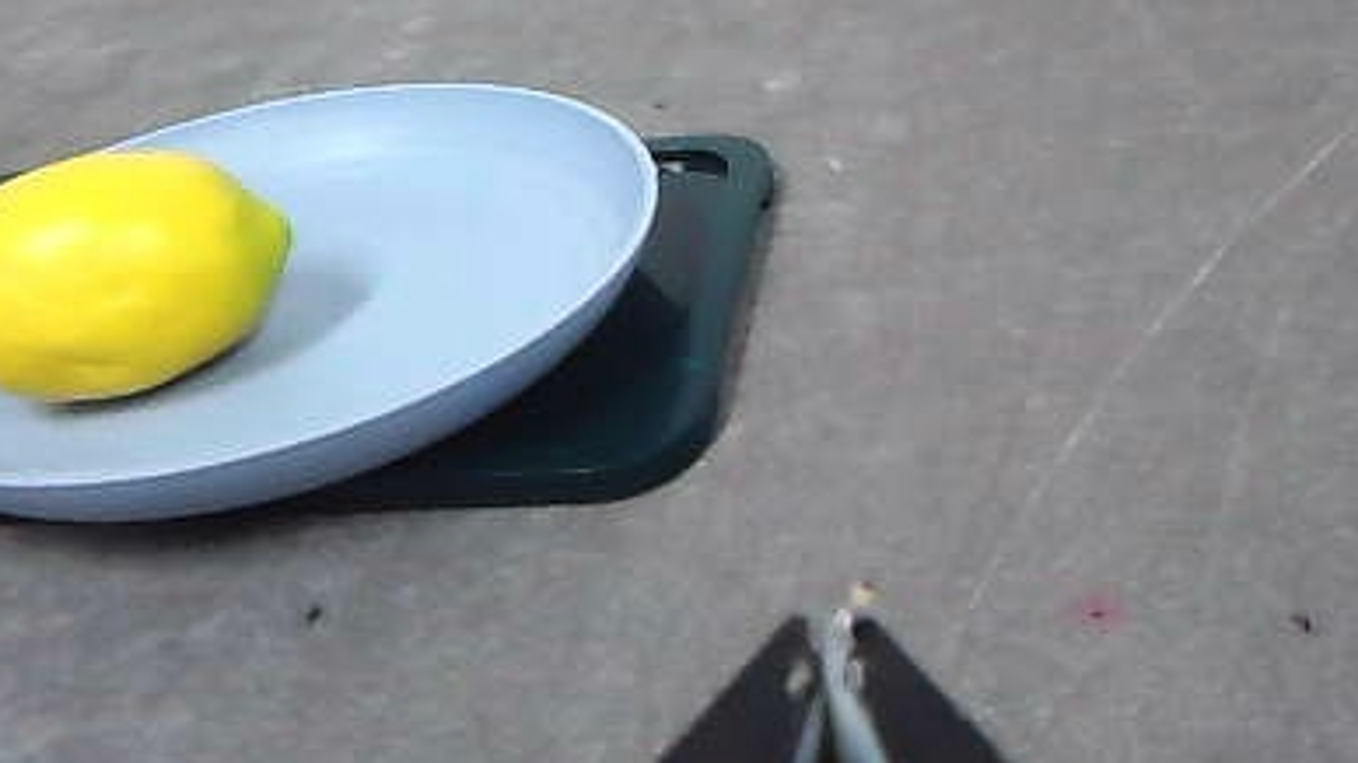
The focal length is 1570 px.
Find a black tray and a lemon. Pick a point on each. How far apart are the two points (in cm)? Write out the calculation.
Black tray: at (628, 411), depth ≈ 36.3 cm
Lemon: at (106, 271), depth ≈ 35.4 cm
Gap across the image ≈ 12.0 cm
Depth gap = 36.3 - 35.4 = 0.9 cm
Straight-line distance = sqrt(gap across the image^2 + depth gap^2) = sqrt(12.0^2 + 0.9^2) = 12.0 cm
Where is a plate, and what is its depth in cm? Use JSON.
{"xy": [470, 218], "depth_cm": 43.6}
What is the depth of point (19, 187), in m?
0.367
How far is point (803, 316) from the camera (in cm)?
40.1
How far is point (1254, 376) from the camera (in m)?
0.357
